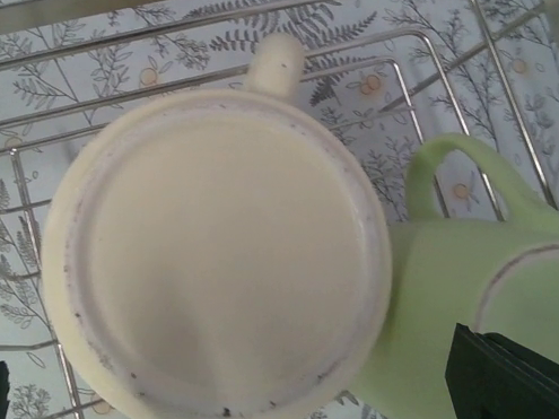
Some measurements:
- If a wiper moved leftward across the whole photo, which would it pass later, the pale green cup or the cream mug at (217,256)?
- the cream mug
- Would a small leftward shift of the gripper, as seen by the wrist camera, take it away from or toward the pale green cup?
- away from
